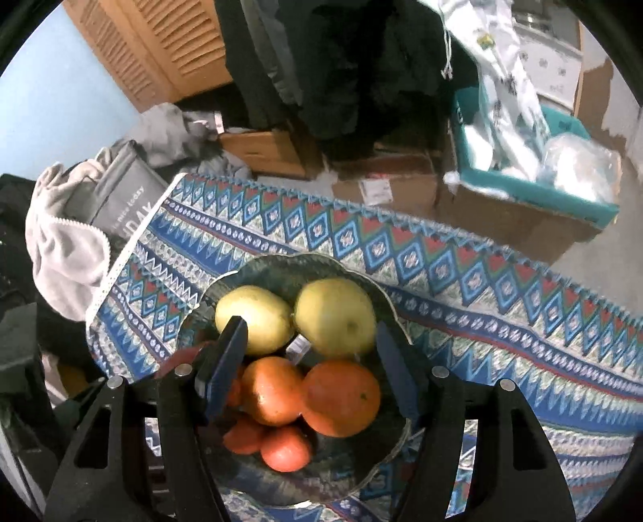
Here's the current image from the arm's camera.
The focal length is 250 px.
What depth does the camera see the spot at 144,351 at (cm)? 29.7 cm
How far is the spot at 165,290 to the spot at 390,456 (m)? 0.369 m
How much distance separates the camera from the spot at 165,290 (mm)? 343 mm
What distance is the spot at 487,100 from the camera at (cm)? 25.5 cm
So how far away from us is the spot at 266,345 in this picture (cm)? 21.5 cm
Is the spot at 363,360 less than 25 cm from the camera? yes
